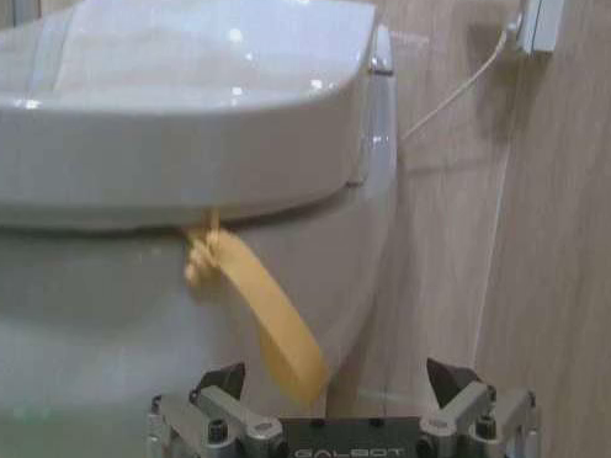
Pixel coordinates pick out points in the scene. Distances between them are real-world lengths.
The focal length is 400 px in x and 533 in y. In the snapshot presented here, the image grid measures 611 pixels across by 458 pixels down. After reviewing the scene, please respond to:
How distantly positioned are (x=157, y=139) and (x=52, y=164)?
0.162ft

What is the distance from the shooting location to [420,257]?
776 mm

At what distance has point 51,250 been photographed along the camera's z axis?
22.2 cm

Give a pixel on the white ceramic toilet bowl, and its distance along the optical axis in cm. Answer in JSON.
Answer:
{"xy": [109, 308], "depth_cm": 23.1}

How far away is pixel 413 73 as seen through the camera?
842 mm

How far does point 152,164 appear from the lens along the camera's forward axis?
21.6 centimetres

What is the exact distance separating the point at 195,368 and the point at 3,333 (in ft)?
0.338

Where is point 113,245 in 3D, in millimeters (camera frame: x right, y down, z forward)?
(-107, 7, 229)

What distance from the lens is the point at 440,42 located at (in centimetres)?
82.7

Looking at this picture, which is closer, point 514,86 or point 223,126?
point 223,126

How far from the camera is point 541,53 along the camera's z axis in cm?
68.7

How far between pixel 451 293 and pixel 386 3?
0.465m

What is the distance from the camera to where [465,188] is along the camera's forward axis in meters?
0.757

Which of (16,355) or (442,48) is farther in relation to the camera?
(442,48)

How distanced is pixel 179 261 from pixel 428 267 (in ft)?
2.048

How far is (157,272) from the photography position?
0.234 metres

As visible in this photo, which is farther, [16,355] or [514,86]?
[514,86]

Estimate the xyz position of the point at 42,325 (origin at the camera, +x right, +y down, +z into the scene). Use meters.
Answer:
(-0.147, 0.041, 0.226)
